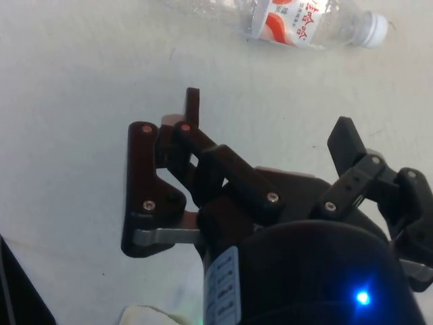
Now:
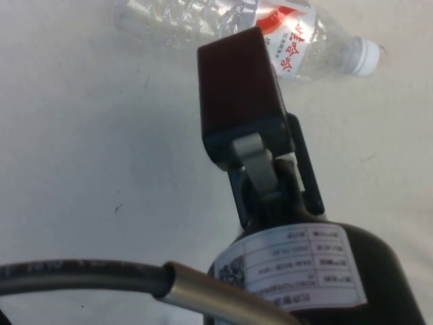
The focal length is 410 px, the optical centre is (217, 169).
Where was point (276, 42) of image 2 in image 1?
[293, 12]
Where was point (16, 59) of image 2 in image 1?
[56, 29]
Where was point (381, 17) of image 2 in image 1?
out of view
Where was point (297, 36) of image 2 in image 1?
[312, 6]
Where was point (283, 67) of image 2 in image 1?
[299, 35]
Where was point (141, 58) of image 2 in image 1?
[168, 30]
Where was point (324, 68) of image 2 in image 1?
[336, 38]
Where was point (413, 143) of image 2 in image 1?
[420, 118]
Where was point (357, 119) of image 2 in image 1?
[367, 93]
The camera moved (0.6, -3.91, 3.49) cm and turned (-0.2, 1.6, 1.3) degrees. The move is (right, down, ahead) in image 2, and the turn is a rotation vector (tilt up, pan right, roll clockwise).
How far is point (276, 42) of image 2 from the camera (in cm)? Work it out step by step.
Match in image 1: (293, 12)
Lens distortion: small
Without the rotation = (293, 12) rotated by (0.2, -1.6, -1.3) degrees = (278, 10)
Parallax in y = 10 - 42 = -32 px
Pixels from centre = 10 - 169 = -159 px
Depth = (focal length · move down - pixels from centre · move ahead) / parallax = (410 · (-3.91) - (-159) · 3.49) / (-32) = (-1603.1 - (-554.91)) / (-32) = -1048.19 / (-32) = 32.8 cm
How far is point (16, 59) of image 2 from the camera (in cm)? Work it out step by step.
Match in image 1: (56, 29)
Lens distortion: small
Without the rotation = (56, 29) rotated by (0.2, -1.6, -1.3) degrees = (39, 30)
Parallax in y = 30 - 59 = -29 px
Pixels from centre = 30 - 169 = -139 px
Depth = (focal length · move down - pixels from centre · move ahead) / parallax = (410 · (-3.91) - (-139) · 3.49) / (-29) = (-1603.1 - (-485.11)) / (-29) = -1117.99 / (-29) = 38.6 cm
